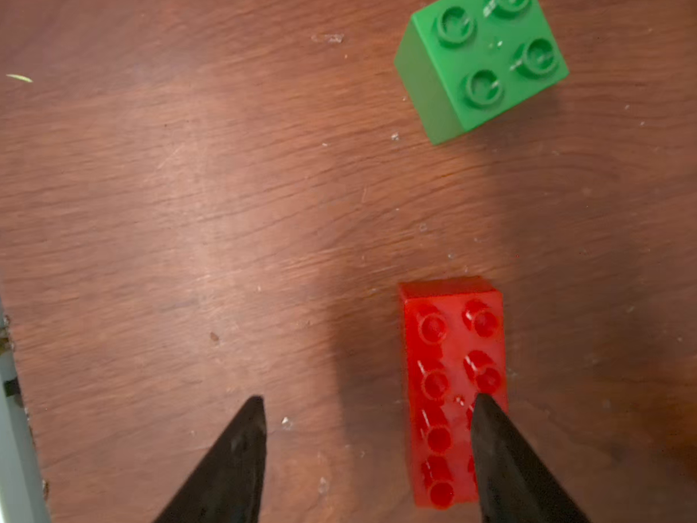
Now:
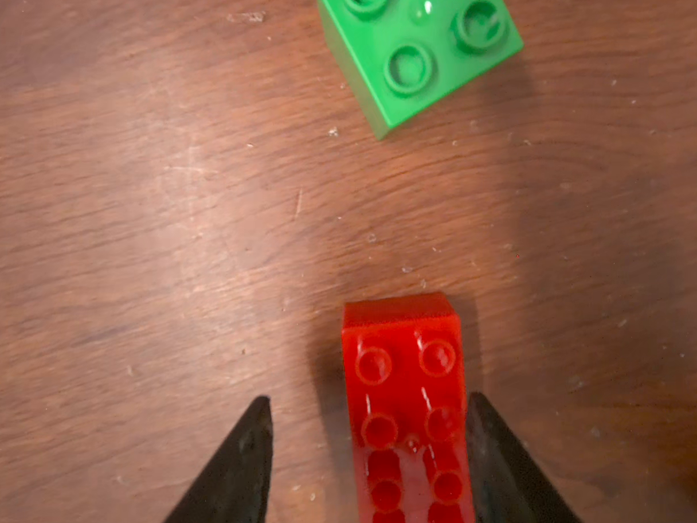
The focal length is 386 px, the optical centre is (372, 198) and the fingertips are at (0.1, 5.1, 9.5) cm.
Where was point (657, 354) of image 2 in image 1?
[658, 337]
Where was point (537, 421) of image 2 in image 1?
[557, 391]
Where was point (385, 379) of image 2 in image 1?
[442, 340]
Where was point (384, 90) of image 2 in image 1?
[462, 104]
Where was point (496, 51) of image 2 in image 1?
[548, 77]
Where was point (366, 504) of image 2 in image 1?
[418, 453]
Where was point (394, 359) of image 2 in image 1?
[449, 325]
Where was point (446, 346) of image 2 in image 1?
[493, 315]
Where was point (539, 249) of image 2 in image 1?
[562, 243]
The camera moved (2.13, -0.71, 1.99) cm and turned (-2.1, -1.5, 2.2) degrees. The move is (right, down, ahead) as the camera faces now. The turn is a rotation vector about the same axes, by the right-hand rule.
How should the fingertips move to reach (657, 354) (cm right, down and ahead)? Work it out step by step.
In image 1: (658, 337)
Lens distortion: small
With the camera's turn undone = (658, 337) rotated by (2.1, 1.5, -2.2) degrees = (675, 313)
Parallax in y = 313 − 354 = -41 px
Pixels from centre = 313 − 198 = 115 px
Depth = (focal length × move down − pixels from centre × move ahead) / parallax = (386 × (-0.71) − 115 × 1.99) / (-41) = (-274.06 − 228.85) / (-41) = -502.91 / (-41) = 12.3 cm
Right of the camera ≈ 9.1 cm
Down from the camera ≈ 4.6 cm
Offset = (right, down, depth) − fingertips = (9.1, 4.6, 12.3) − (0.1, 5.1, 9.5) = (9.0, -0.5, 2.8) cm
Between the fingers? no
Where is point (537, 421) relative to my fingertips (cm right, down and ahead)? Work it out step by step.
In image 1: (557, 391)
Lens distortion: small
With the camera's turn undone = (557, 391) rotated by (2.1, 1.5, -2.2) degrees = (573, 369)
Parallax in y = 369 − 421 = -52 px
Pixels from centre = 369 − 198 = 171 px
Depth = (focal length × move down − pixels from centre × move ahead) / parallax = (386 × (-0.71) − 171 × 1.99) / (-52) = (-274.06 − 340.29) / (-52) = -614.35 / (-52) = 11.8 cm
Right of the camera ≈ 5.1 cm
Down from the camera ≈ 6.4 cm
Offset = (right, down, depth) − fingertips = (5.1, 6.4, 11.8) − (0.1, 5.1, 9.5) = (5.0, 1.3, 2.3) cm
Between the fingers? no
